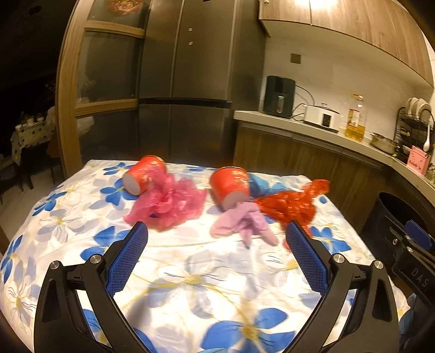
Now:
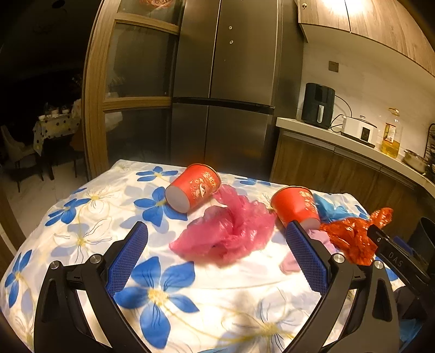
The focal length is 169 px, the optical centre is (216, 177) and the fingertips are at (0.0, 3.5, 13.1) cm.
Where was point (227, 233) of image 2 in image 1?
[158, 201]
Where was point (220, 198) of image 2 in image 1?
[150, 174]
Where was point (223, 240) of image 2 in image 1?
[155, 206]
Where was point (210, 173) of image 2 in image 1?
[157, 162]
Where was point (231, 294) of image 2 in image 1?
[165, 250]
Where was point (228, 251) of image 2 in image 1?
[162, 216]
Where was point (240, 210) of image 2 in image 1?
[165, 182]
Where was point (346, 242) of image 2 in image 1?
[280, 213]
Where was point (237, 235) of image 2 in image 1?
[165, 202]
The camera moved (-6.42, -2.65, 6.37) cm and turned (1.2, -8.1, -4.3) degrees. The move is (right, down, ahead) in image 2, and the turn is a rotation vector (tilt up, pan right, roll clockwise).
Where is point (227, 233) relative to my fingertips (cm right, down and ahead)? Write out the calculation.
In image 1: (158, 201)
Lens distortion: too large to triangulate
Estimated depth: about 16.9 cm
Right of the camera: about 1.2 cm
Down from the camera: about 5.8 cm
From the fingertips = (right, down, depth) - fingertips = (1.2, 5.8, 16.9) - (0.0, 3.5, 13.1) = (1.2, 2.3, 3.8) cm
Between the fingers? no
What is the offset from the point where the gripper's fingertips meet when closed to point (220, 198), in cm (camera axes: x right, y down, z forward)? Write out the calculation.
In image 1: (150, 174)
Lens distortion: too large to triangulate
Estimated depth: about 17.2 cm
Right of the camera = (x - centre x) * depth / focal length = (220 - 216) * 17.2 / 169 = 0.4 cm
Down from the camera = (y - centre y) * depth / focal length = (198 - 177) * 17.2 / 169 = 2.1 cm
From the fingertips = (right, down, depth) - fingertips = (0.4, 2.1, 17.2) - (0.0, 3.5, 13.1) = (0.4, -1.4, 4.1) cm
Between the fingers? no
